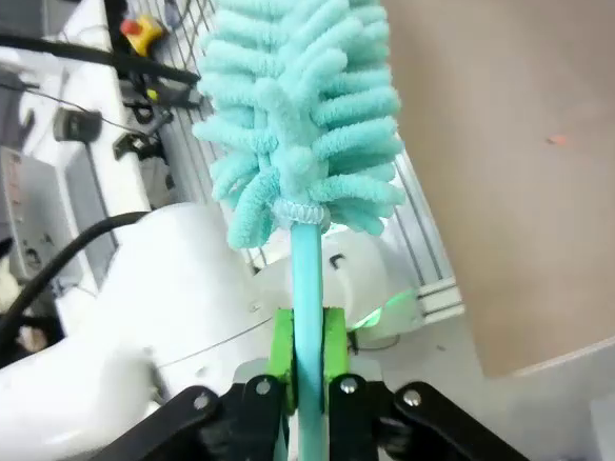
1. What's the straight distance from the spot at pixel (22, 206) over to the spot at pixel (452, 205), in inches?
35.8 inches.
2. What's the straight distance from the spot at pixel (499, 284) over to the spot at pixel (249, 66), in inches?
15.2 inches.
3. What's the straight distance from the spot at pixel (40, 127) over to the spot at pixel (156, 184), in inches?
21.4 inches.
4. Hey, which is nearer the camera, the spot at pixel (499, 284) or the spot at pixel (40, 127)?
The spot at pixel (499, 284).
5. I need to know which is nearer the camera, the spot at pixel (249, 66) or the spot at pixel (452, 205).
The spot at pixel (249, 66).
